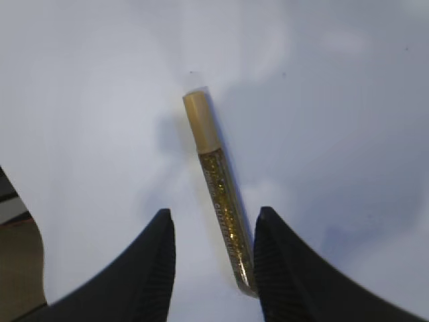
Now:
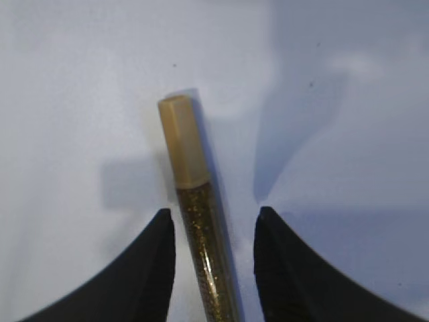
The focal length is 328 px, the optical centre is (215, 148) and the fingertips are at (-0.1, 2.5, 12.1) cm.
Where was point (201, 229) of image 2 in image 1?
[218, 181]
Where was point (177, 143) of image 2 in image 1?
[197, 123]
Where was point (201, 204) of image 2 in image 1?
[217, 163]
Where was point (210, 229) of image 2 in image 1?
[224, 181]
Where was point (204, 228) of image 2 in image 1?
[220, 180]
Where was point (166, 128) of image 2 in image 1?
[189, 114]
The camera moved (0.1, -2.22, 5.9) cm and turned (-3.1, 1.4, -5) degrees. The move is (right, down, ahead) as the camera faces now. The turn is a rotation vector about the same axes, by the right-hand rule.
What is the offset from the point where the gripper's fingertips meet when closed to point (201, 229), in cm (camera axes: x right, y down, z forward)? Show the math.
In image 1: (218, 181)
Lens distortion: small
Corrected for the turn = (218, 181) rotated by (3.1, -1.4, 5) degrees = (208, 163)
Disparity in y = 163 - 229 = -66 px
Pixels from centre = 163 - 148 = 15 px
Depth = (focal length × move down - pixels from centre × move ahead) / disparity = (328 × (-2.22) - 15 × 5.9) / (-66) = (-728.16 - 88.5) / (-66) = -816.66 / (-66) = 12.4 cm
Right of the camera = (x - centre x) × depth / focal length = (201 - 215) × 12.4 / 328 = -0.5 cm
Down from the camera = (y - centre y) × depth / focal length = (229 - 148) × 12.4 / 328 = 3.1 cm
Offset = (right, down, depth) - fingertips = (-0.5, 3.1, 12.4) - (-0.1, 2.5, 12.1) = (-0.4, 0.6, 0.3) cm
Is that point where the fingertips would close? yes
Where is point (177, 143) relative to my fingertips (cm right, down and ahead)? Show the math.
In image 1: (197, 123)
Lens distortion: small
Corrected for the turn = (197, 123) rotated by (3.1, -1.4, 5) degrees = (192, 103)
Disparity in y = 103 - 143 = -40 px
Pixels from centre = 103 - 148 = -45 px
Depth = (focal length × move down - pixels from centre × move ahead) / disparity = (328 × (-2.22) - (-45) × 5.9) / (-40) = (-728.16 - (-265.5)) / (-40) = -462.66 / (-40) = 11.6 cm
Right of the camera = (x - centre x) × depth / focal length = (177 - 215) × 11.6 / 328 = -1.3 cm
Down from the camera = (y - centre y) × depth / focal length = (143 - 148) × 11.6 / 328 = -0.2 cm
Offset = (right, down, depth) - fingertips = (-1.3, -0.2, 11.6) - (-0.1, 2.5, 12.1) = (-1.2, -2.7, -0.5) cm
Is that point where the fingertips would close? no
